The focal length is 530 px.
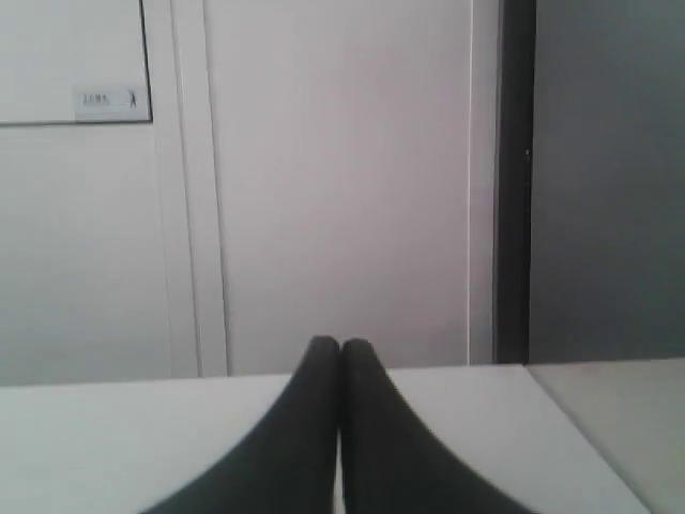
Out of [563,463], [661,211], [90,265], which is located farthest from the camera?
[90,265]

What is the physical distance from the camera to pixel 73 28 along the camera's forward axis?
29.48 inches

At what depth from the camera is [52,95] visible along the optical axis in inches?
30.19

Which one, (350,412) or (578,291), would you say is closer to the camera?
(350,412)

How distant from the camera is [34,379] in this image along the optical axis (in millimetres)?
868

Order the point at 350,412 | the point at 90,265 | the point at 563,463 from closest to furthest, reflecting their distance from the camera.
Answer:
1. the point at 350,412
2. the point at 563,463
3. the point at 90,265

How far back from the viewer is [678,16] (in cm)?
61.5

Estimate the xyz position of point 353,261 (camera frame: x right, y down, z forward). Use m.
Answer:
(0.021, 0.044, 0.821)

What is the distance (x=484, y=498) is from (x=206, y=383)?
75.3 centimetres

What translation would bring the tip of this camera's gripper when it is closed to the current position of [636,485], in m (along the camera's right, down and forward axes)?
(0.273, 0.200, 0.373)

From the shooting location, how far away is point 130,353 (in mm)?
854

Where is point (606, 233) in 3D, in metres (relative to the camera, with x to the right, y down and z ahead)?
(0.354, 0.000, 0.708)

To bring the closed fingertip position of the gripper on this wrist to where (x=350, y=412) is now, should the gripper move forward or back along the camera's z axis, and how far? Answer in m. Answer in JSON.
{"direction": "back", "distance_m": 0.022}

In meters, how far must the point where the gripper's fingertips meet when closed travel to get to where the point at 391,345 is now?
0.742

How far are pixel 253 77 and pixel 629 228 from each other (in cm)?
55.2

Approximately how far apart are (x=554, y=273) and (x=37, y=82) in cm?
78.8

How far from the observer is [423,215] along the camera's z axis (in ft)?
2.634

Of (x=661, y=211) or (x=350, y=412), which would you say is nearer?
(x=350, y=412)

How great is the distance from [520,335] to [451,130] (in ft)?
1.070

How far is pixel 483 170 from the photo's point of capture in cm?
78.6

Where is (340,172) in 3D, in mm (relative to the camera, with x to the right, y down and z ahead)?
(1, -92, 795)

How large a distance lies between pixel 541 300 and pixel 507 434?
25.0 centimetres

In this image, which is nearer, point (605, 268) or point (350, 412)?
point (350, 412)

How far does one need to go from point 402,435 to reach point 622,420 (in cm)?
64.2

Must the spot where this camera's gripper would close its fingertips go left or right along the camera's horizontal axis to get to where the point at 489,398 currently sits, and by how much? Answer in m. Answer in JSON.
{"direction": "right", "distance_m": 0.185}

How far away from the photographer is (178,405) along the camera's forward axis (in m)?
0.701

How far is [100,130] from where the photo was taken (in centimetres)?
78.2
